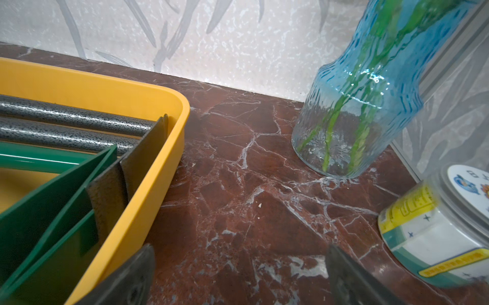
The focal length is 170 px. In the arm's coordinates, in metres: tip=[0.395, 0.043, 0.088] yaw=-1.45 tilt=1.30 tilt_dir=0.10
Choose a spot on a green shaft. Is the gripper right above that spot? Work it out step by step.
Green shaft: at (53, 164)
Where the gripper would land: (229, 289)
Gap right in the picture: about -0.179 m
Gap up in the picture: about 0.078 m
Picture right, in the arm's axes = (cos(yaw), sin(yaw)) = (cos(-1.45), sin(-1.45)) = (0.121, -0.993)
Picture up, in the arm's axes = (-sin(yaw), cos(yaw)) = (0.993, 0.121)
Move = gap right * picture right + gap up * picture up = -0.179 * (0.121, -0.993) + 0.078 * (0.993, 0.121) = (0.056, 0.187) m
Target = tip + move = (0.395, 0.043) + (0.056, 0.187) = (0.451, 0.230) m
Length of the move = sqrt(0.056^2 + 0.187^2) = 0.195 m
Lined up (within 0.02 m)? 0.195 >= 0.02, so no
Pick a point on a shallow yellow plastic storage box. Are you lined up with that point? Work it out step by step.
Shallow yellow plastic storage box: at (73, 85)
Where the gripper would land: (229, 289)
Gap right in the picture: about -0.225 m
Gap up in the picture: about 0.188 m
Picture right, in the arm's axes = (cos(yaw), sin(yaw)) = (cos(-1.45), sin(-1.45)) = (0.121, -0.993)
Picture up, in the arm's axes = (-sin(yaw), cos(yaw)) = (0.993, 0.121)
Move = gap right * picture right + gap up * picture up = -0.225 * (0.121, -0.993) + 0.188 * (0.993, 0.121) = (0.159, 0.246) m
Target = tip + move = (0.395, 0.043) + (0.159, 0.246) = (0.554, 0.289) m
Length of the move = sqrt(0.159^2 + 0.246^2) = 0.293 m
Lined up (within 0.02 m)? 0.293 >= 0.02, so no
